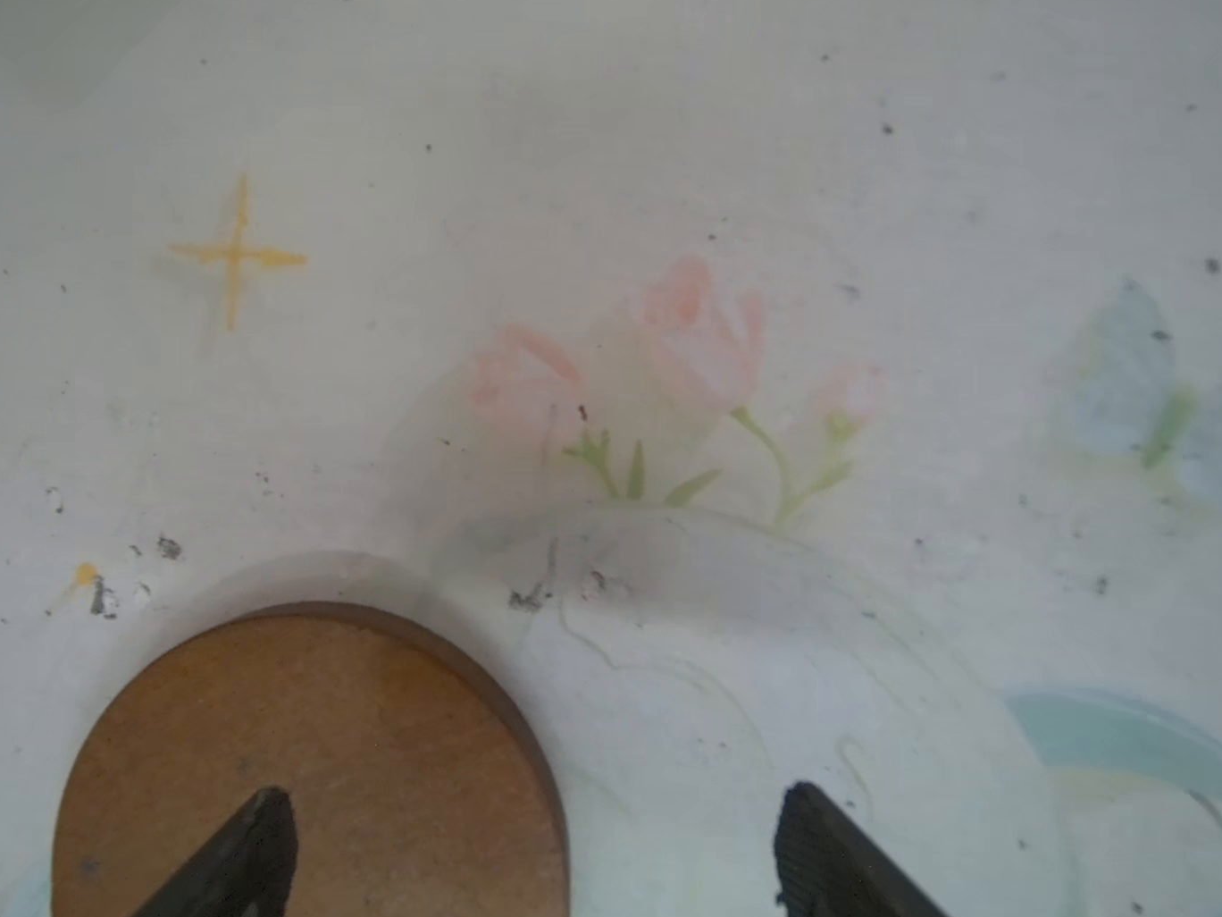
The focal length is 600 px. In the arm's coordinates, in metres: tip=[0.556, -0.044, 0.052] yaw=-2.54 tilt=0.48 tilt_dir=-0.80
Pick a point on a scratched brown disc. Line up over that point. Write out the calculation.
Scratched brown disc: pixel (320, 700)
Spot straight below the gripper: (545, 755)
Error right in the picture ≈ -0.046 m
Error up in the picture ≈ 0.011 m
Picture right, in the arm's axes = (cos(yaw), sin(yaw)) = (cos(-2.54), sin(-2.54)) = (-0.824, -0.566)
Picture up, in the arm's axes = (-sin(yaw), cos(yaw)) = (0.566, -0.824)
Move = error right × picture right + error up × picture up = -0.046 × (-0.824, -0.566) + 0.011 × (0.566, -0.824) = (0.044, 0.017) m
New position = tip + move = (0.556, -0.044) + (0.044, 0.017) = (0.600, -0.027) m
Length of the move = √(0.044² + 0.017²) = 0.047 m
Lined up before the move (within 0.02 m)? 0.047 ≥ 0.02, so no
